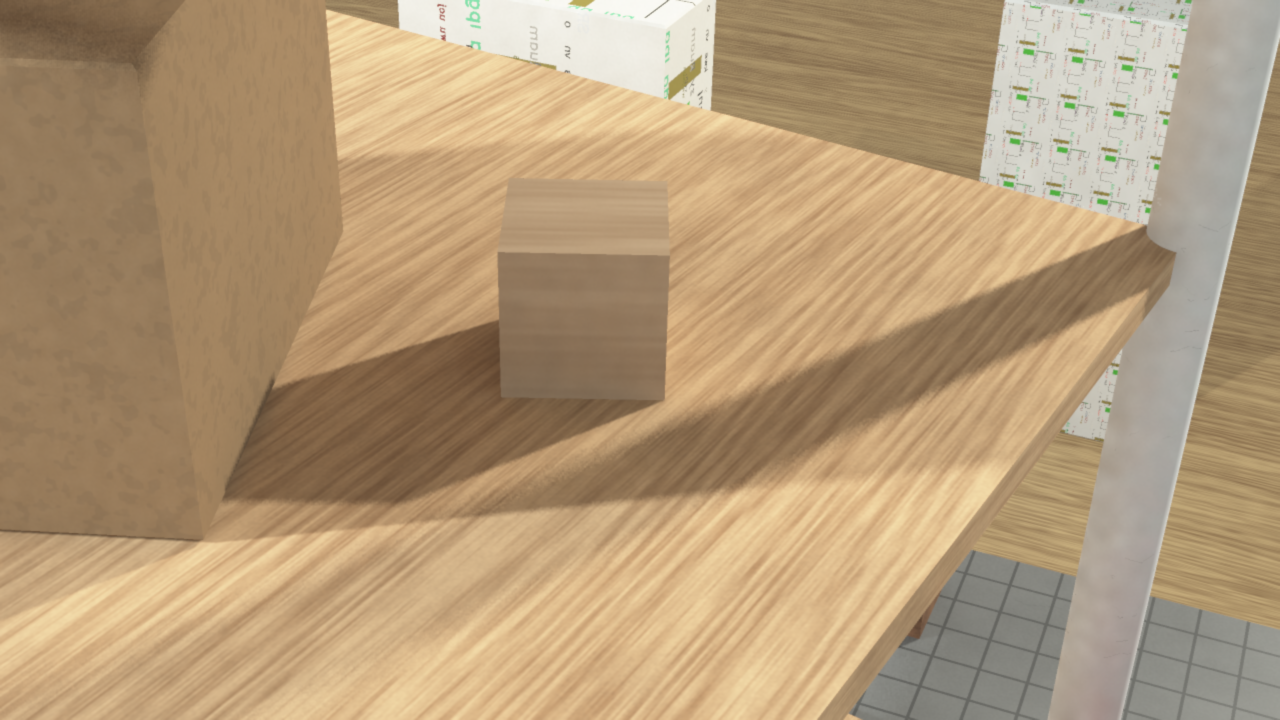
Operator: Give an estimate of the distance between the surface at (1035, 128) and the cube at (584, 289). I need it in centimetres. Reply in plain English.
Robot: Straight-line distance, the surface at (1035, 128) to the cube at (584, 289): 185.5 centimetres.
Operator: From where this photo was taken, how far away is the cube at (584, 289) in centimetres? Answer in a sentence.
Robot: The distance from the camera to the cube at (584, 289) comes out to 29.1 centimetres.
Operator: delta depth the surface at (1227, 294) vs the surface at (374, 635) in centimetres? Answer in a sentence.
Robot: The surface at (1227, 294) is more remote from the camera than the surface at (374, 635) by 234.6 centimetres.
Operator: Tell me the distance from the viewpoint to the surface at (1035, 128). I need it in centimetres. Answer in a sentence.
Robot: The distance from the camera to the surface at (1035, 128) is 205.8 centimetres.
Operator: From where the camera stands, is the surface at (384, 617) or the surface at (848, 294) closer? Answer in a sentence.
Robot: In the comparison between the surface at (384, 617) and the surface at (848, 294), the closer to the camera is the surface at (384, 617).
